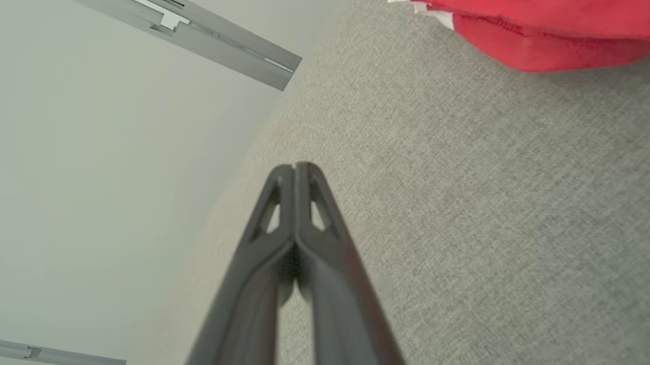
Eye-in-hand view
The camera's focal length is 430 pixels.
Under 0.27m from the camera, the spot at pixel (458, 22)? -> yes
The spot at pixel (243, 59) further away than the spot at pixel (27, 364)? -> no
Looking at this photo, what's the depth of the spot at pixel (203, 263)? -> around 0.442m
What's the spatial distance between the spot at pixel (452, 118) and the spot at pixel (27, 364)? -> around 1.288m
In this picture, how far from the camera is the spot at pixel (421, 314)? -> around 0.193m
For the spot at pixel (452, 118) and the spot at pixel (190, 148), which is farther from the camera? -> the spot at pixel (190, 148)
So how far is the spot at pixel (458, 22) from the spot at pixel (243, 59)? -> around 0.574m
